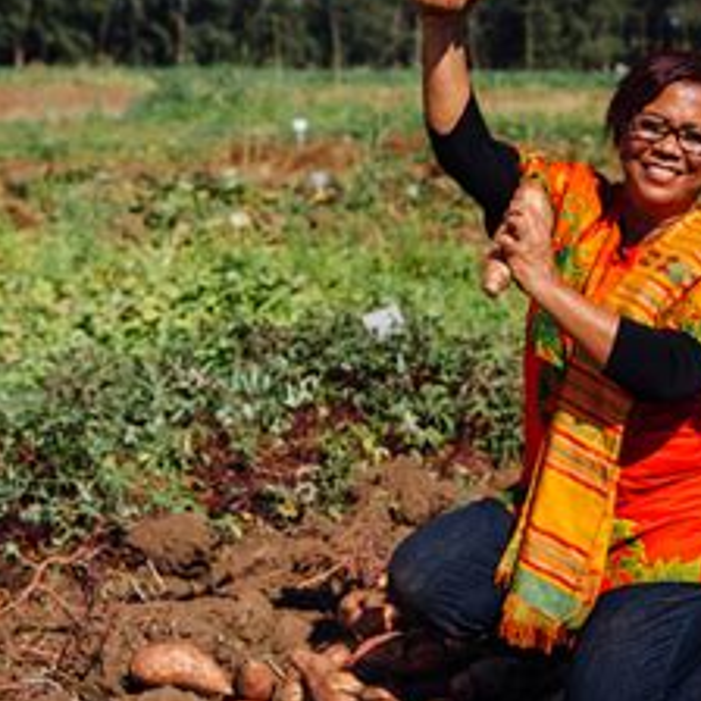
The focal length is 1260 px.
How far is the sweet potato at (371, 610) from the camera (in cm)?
266.6
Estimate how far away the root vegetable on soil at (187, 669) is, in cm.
248.2
